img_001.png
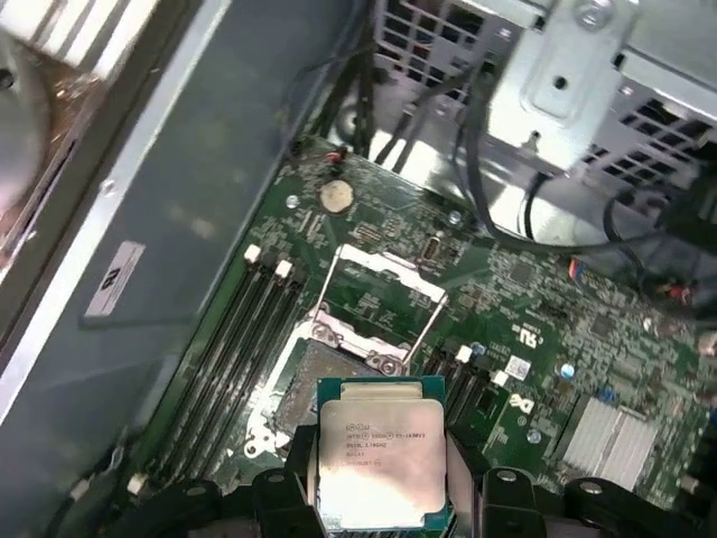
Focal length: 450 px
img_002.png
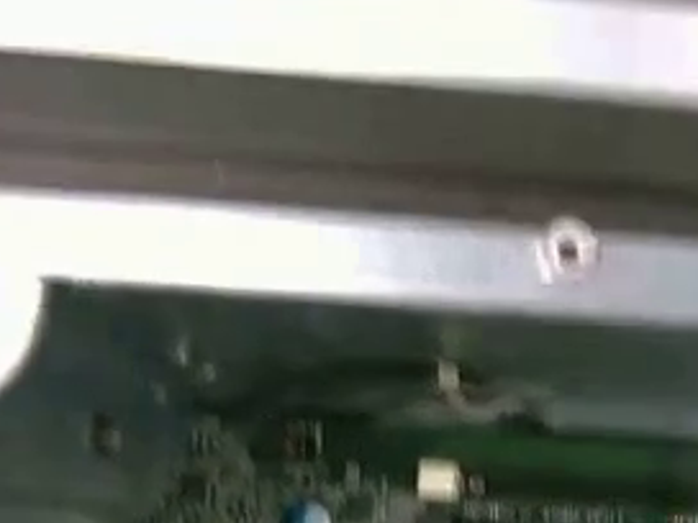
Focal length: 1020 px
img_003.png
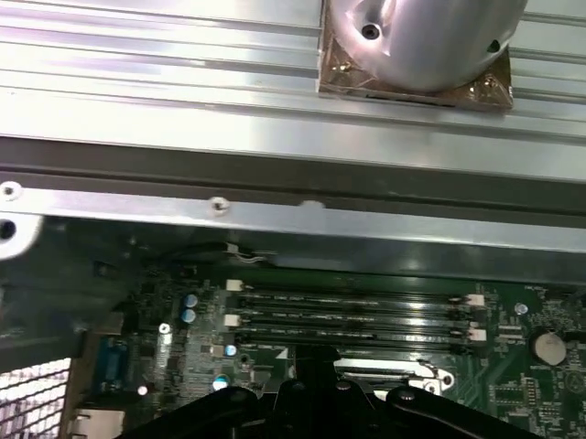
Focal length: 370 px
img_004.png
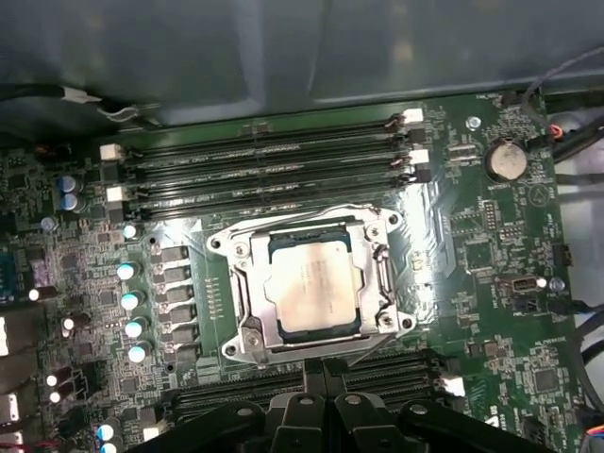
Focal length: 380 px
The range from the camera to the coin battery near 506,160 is twenty centimetres.
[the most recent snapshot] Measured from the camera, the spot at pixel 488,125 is twenty centimetres away.
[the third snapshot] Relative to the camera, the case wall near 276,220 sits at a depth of nine centimetres.
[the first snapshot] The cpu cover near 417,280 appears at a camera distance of twenty-seven centimetres.
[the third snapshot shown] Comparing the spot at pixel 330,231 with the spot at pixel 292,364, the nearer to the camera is the spot at pixel 330,231.
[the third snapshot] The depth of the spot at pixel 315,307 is twenty-three centimetres.
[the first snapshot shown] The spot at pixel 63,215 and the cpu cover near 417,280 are nineteen centimetres apart.
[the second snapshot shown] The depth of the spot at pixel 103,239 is nine centimetres.
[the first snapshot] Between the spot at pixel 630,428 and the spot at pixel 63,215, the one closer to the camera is the spot at pixel 63,215.
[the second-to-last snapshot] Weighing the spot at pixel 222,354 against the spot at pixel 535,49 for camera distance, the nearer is the spot at pixel 222,354.
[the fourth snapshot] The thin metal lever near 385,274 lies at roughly nineteen centimetres from the camera.
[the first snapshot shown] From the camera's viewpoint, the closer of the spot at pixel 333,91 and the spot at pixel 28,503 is the spot at pixel 28,503.
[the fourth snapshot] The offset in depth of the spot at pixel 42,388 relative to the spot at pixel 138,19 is eight centimetres.
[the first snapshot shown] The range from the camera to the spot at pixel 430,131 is twenty-nine centimetres.
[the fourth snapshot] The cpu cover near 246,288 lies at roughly nineteen centimetres from the camera.
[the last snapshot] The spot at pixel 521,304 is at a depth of twenty centimetres.
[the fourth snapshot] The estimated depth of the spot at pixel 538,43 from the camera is sixteen centimetres.
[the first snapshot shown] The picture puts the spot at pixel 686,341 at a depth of twenty-seven centimetres.
